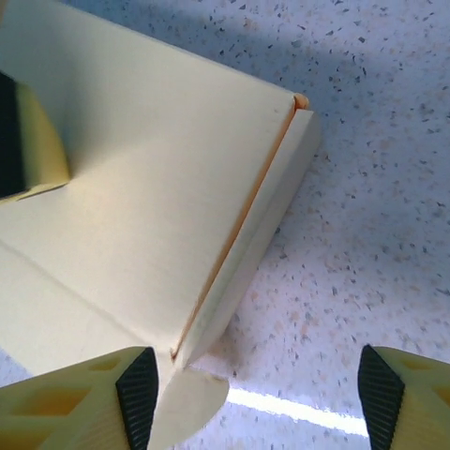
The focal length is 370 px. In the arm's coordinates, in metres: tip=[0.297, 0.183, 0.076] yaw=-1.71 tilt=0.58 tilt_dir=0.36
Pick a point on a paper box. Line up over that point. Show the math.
Paper box: pixel (189, 152)
Spot straight below the gripper: (305, 314)
Error right in the picture ≈ -0.033 m
Error up in the picture ≈ 0.063 m
Picture right, in the arm's axes = (cos(yaw), sin(yaw)) = (cos(-1.71), sin(-1.71)) = (-0.139, -0.990)
Picture up, in the arm's axes = (-sin(yaw), cos(yaw)) = (0.990, -0.139)
Move = error right × picture right + error up × picture up = -0.033 × (-0.139, -0.990) + 0.063 × (0.990, -0.139) = (0.067, 0.024) m
Goal = tip + move = (0.297, 0.183) + (0.067, 0.024) = (0.364, 0.207) m
Length of the move = √(0.067² + 0.024²) = 0.071 m
Already lined up (within 0.02 m)? 0.071 ≥ 0.02, so no
